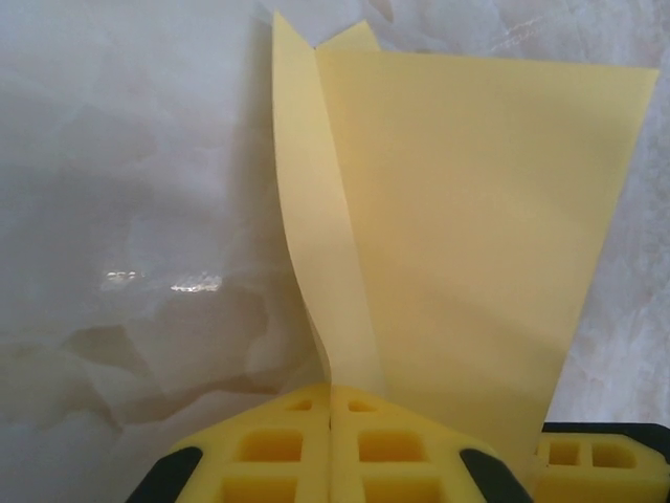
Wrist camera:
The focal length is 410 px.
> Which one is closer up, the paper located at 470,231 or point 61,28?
point 61,28
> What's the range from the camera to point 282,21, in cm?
10.0
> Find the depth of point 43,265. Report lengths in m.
0.072
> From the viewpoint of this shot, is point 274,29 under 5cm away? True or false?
false
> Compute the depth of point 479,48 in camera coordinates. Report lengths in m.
0.150
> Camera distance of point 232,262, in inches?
3.7
